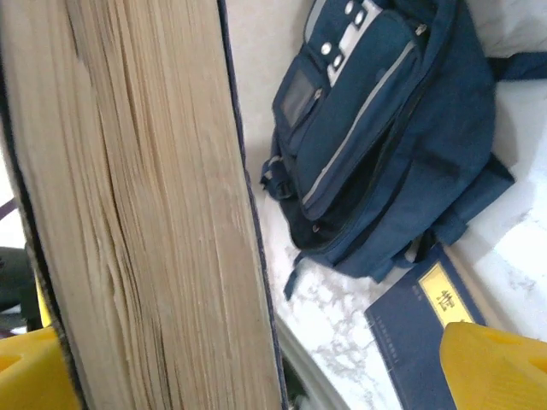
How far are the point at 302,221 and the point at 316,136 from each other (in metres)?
0.121

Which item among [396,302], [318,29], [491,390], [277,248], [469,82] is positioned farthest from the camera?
[277,248]

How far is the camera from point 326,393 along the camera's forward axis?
17.46 inches

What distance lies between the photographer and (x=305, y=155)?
49.5cm

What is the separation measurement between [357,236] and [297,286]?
261mm

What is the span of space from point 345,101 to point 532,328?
29.3 centimetres

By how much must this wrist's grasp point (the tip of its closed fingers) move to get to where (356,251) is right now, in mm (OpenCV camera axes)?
(80, 6, 234)

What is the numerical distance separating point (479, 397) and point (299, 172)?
1.447 ft

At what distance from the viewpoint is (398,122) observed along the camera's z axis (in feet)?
0.946

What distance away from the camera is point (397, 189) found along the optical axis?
0.279 m

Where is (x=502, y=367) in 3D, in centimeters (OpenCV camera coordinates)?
(4.8, 3.3, 6.9)

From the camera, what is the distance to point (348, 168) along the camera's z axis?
38.1 cm

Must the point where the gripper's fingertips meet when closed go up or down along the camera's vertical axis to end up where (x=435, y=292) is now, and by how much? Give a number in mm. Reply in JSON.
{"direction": "down", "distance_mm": 42}

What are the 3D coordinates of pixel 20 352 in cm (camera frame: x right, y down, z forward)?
(-5.4, 3.1, 7.1)

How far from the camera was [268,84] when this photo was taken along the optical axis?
0.787 metres

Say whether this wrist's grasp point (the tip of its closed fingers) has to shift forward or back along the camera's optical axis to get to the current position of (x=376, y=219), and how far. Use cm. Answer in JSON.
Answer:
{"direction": "forward", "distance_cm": 21.8}

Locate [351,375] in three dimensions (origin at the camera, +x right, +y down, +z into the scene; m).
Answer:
(0.094, 0.202, 0.402)

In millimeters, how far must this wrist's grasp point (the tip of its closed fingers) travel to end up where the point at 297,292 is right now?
478

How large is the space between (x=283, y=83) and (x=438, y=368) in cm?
52.1

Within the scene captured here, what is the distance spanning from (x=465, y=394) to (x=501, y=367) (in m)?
0.018

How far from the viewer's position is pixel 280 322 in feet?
1.946

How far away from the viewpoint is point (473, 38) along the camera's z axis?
284 mm

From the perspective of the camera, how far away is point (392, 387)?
1.124ft

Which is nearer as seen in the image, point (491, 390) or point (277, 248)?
point (491, 390)

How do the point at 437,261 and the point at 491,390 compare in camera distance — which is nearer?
the point at 491,390

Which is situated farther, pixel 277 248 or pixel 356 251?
pixel 277 248

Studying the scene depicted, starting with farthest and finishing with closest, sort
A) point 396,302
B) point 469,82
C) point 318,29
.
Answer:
point 318,29 → point 396,302 → point 469,82
